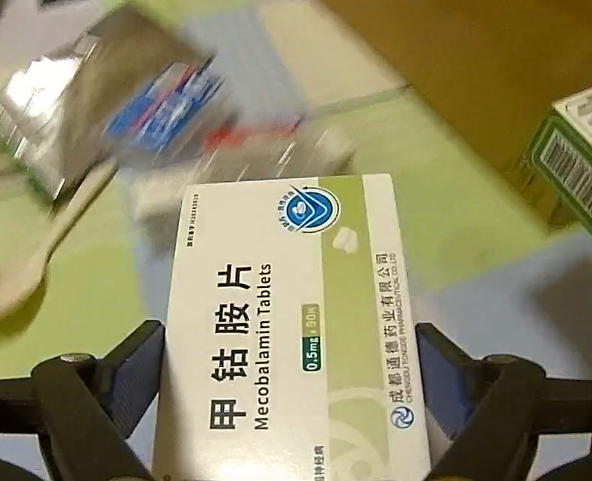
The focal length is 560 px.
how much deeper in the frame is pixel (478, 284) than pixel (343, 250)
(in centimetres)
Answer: 13.9 cm more distance.
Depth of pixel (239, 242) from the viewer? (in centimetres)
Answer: It's roughly 16.6 cm from the lens.
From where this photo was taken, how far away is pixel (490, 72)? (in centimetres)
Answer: Roughly 31.6 cm.
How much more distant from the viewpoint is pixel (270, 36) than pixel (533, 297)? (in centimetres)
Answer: Looks like 17.8 cm.
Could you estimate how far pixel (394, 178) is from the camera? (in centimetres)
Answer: Roughly 35.8 cm from the viewpoint.
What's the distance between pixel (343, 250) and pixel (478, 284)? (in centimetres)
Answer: ~16.6 cm
